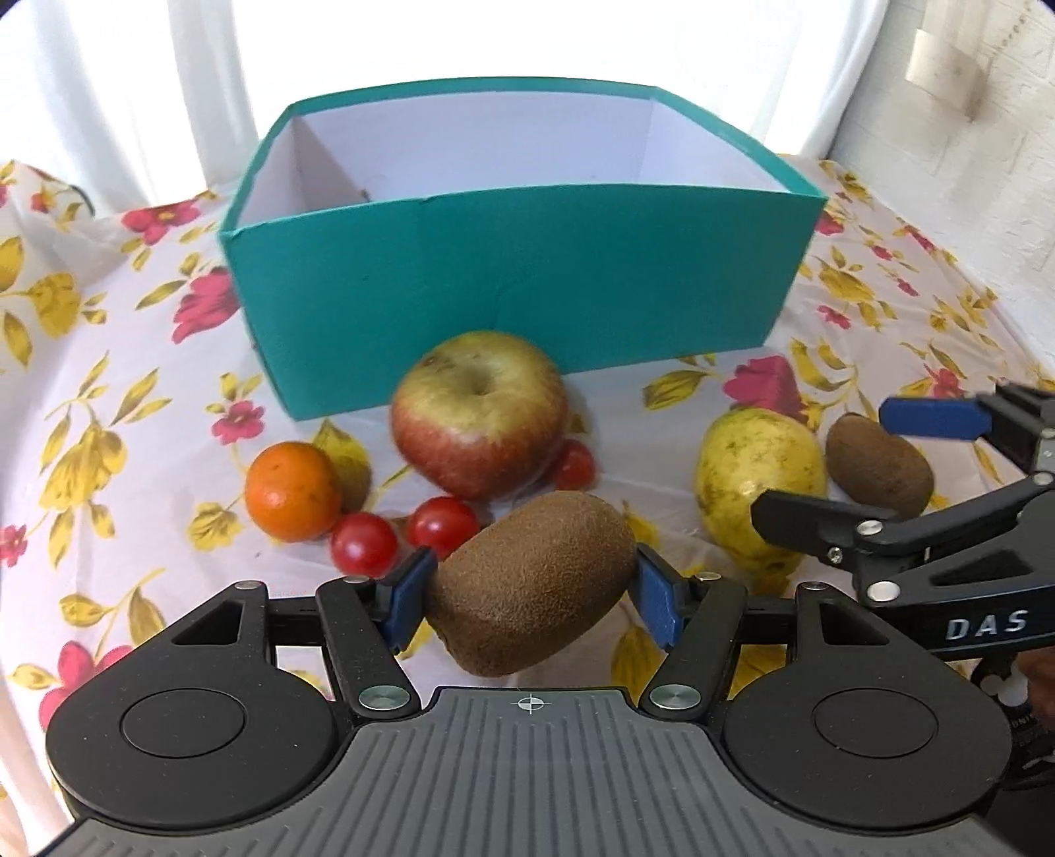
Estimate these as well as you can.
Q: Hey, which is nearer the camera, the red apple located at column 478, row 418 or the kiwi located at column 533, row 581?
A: The kiwi
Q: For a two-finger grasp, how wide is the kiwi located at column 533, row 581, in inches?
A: 1.5 in
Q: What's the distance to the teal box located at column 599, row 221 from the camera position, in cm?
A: 18.2 cm
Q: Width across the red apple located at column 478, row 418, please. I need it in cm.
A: 6.2 cm
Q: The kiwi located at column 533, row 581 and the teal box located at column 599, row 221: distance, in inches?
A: 5.5 in
